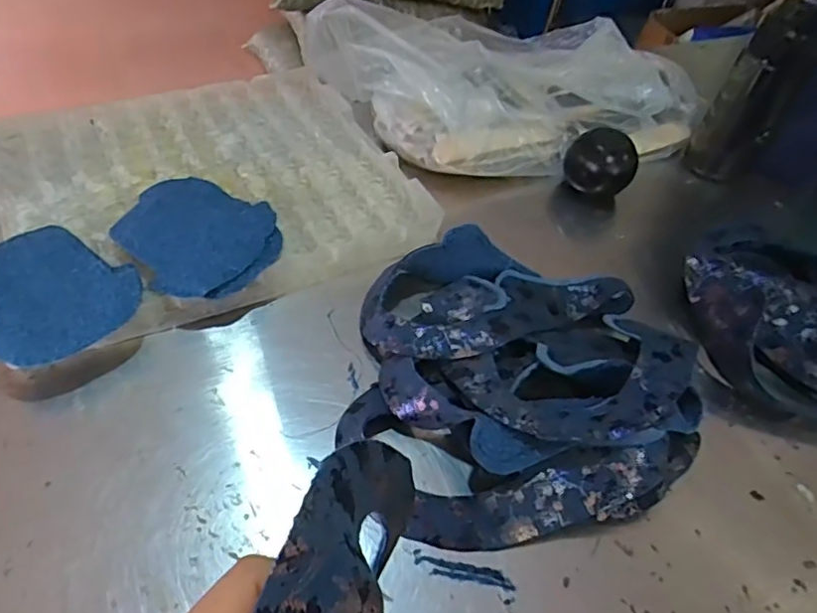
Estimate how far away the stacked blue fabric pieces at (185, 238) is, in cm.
57.3
